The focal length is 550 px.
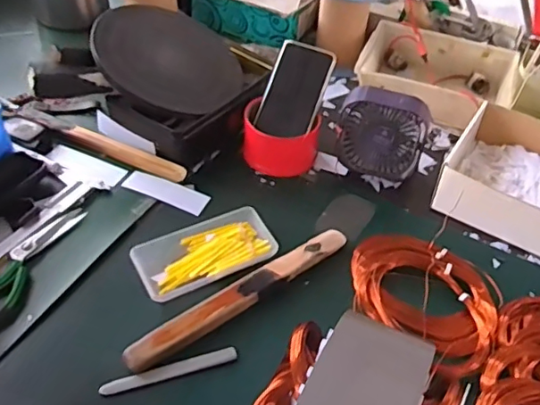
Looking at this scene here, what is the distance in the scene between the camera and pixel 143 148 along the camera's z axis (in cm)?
79.9

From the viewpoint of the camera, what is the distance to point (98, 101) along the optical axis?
33.34 inches

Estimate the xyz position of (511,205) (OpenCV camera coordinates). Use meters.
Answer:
(0.307, 0.004, 0.667)

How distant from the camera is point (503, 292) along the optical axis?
635 mm

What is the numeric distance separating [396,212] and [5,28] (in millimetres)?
734

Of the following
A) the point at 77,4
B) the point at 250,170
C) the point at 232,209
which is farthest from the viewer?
the point at 77,4

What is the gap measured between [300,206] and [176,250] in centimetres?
16.9

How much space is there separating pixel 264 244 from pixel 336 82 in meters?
0.38

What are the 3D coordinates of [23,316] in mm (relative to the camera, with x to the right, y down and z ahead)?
(-253, 120, 611)

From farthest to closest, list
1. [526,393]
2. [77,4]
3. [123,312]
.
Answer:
[77,4], [123,312], [526,393]

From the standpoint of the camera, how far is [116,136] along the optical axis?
0.81 m

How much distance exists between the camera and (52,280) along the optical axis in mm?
638

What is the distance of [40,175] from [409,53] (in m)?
0.59

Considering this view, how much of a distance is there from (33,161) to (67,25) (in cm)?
37.4

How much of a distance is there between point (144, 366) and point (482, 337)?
1.158 feet

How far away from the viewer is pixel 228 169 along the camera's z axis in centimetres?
78.2

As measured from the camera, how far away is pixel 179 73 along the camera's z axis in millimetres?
782

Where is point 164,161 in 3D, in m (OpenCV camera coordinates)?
(-0.135, -0.053, 0.755)

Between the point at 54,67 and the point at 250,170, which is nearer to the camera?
the point at 54,67

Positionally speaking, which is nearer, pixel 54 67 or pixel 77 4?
pixel 54 67

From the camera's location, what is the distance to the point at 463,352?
1.867 ft

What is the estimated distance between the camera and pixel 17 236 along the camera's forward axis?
0.68m

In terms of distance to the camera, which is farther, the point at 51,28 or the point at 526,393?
the point at 51,28
